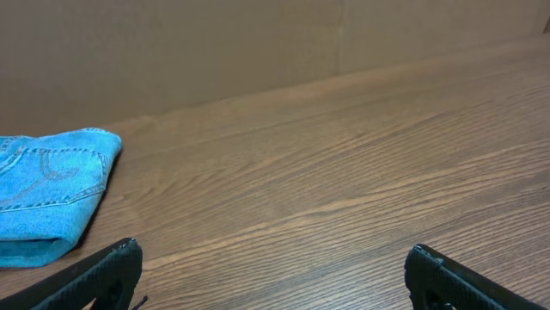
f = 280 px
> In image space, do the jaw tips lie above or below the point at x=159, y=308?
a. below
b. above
b.
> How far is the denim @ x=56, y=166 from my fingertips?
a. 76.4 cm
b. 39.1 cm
b.
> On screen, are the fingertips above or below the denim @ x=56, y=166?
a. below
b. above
a.
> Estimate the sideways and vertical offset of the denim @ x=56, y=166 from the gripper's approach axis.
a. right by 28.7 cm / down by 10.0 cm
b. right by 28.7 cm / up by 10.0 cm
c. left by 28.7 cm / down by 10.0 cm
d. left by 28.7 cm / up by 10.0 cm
c.
